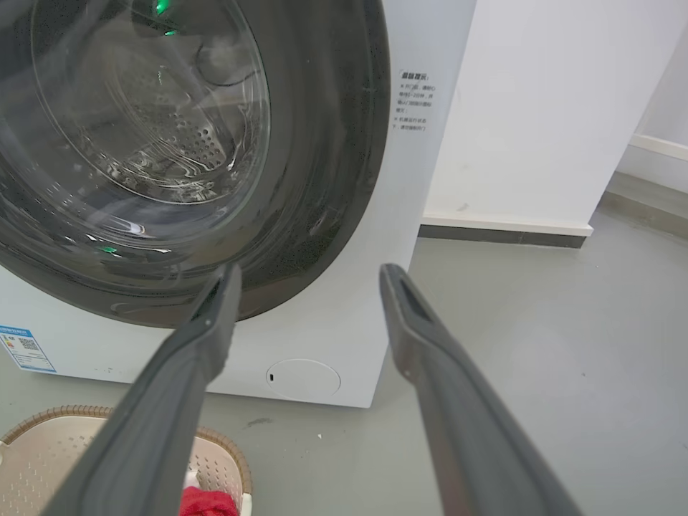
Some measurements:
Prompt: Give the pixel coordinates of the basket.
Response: [41, 444]

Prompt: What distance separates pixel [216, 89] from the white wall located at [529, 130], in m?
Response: 0.837

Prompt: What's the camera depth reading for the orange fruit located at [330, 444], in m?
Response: no orange fruit in this image

